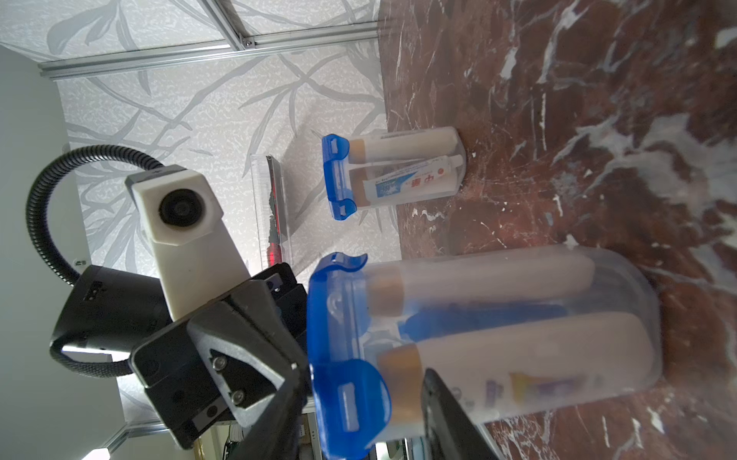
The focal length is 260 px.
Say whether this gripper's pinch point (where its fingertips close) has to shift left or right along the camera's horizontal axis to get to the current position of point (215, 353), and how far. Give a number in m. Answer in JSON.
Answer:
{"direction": "left", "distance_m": 0.078}

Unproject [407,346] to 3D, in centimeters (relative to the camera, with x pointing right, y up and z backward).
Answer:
(1.9, -4.2, -10.1)

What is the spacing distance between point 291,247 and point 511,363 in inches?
29.86

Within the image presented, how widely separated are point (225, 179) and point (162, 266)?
0.721m

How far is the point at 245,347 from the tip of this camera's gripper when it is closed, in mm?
60

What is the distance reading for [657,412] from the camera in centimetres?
11.5

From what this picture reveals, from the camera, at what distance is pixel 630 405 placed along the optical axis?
12.7 centimetres

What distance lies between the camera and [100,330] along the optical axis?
177 millimetres

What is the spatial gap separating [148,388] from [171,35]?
870 mm

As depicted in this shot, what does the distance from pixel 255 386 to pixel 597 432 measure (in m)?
0.197

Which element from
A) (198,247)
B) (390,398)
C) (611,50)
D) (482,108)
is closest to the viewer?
(390,398)

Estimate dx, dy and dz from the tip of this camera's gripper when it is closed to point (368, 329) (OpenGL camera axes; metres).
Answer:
(0.003, 0.015, -0.007)

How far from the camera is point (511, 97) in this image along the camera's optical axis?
187 mm

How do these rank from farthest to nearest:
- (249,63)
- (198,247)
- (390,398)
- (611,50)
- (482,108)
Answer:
(249,63), (482,108), (198,247), (611,50), (390,398)

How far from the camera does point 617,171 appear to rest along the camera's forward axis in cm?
12.1

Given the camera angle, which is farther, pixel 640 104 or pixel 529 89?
pixel 529 89

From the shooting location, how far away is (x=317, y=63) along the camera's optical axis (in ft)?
2.509

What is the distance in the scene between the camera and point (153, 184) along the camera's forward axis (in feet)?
0.431

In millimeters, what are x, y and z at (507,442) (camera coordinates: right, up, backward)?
(145, -193, -253)

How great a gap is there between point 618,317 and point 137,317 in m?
0.281

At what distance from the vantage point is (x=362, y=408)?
0.093 metres

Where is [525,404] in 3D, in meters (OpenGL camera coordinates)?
(0.066, -0.065, -0.103)

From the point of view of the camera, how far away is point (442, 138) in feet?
0.897

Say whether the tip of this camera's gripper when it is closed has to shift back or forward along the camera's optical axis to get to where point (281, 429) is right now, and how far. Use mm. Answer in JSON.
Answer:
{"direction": "back", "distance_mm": 27}

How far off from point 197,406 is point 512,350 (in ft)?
0.565

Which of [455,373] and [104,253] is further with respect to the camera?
[104,253]

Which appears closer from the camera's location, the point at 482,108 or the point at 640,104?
the point at 640,104
